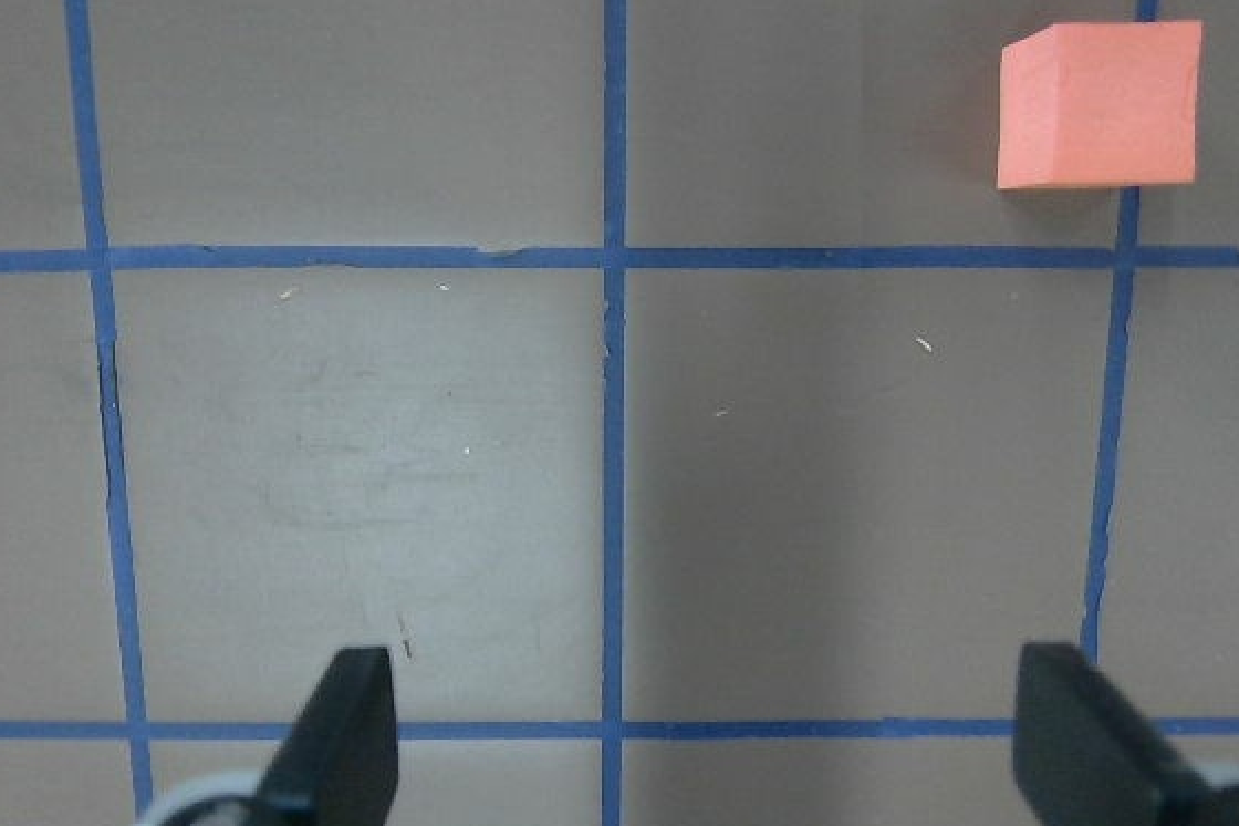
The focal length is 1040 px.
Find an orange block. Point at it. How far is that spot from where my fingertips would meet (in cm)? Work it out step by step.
Where the fingertips would meet: at (703, 664), depth ~ 15.9 cm
Orange block: at (1094, 96), depth ~ 42.1 cm
Ahead = object depth - fingertip depth = 42.1 - 15.9 = 26.2 cm
Right of the fingertips ~ 17.8 cm
Down from the fingertips ~ -16.8 cm
Straight-line distance = sqrt(ahead**2 + right**2 + down**2) = sqrt(26.2**2 + 17.8**2 + (-16.8)**2) = 35.9 cm
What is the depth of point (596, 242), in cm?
48.6
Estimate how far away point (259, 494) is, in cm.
50.6
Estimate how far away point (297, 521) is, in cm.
50.9
